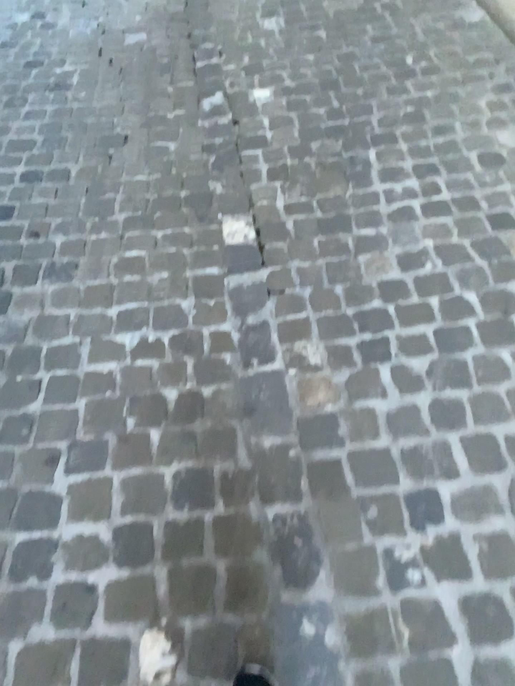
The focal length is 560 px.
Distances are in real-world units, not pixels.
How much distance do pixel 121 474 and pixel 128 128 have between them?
1.54 metres

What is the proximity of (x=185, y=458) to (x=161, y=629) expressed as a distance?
1.19 feet

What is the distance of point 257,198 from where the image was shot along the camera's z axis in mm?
1930

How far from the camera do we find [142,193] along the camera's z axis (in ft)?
6.52

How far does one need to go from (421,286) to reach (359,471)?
60 centimetres

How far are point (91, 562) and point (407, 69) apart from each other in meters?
2.24

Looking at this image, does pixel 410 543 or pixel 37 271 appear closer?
pixel 410 543

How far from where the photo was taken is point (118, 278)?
170 cm

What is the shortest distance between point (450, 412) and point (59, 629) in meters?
0.95

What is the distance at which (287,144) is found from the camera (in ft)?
6.98

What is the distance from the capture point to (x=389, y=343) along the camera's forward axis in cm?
147

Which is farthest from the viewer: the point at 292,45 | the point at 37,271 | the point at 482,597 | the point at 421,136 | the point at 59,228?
the point at 292,45

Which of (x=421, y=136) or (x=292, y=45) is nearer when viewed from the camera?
(x=421, y=136)

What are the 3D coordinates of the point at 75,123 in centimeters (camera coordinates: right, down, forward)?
(-74, -87, 232)

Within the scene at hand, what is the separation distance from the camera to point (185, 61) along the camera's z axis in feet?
8.61

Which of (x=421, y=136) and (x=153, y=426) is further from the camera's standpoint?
(x=421, y=136)

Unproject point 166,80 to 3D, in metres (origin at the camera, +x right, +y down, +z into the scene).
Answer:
(-0.40, -1.14, 2.52)

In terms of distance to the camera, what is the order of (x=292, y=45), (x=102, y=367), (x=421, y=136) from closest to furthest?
1. (x=102, y=367)
2. (x=421, y=136)
3. (x=292, y=45)

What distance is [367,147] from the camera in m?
2.06

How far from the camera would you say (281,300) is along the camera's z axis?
1.61 metres

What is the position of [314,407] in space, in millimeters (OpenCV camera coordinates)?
(140, 174, 1372)

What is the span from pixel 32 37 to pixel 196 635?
2.92 metres

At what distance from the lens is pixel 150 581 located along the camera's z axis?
1.12 meters
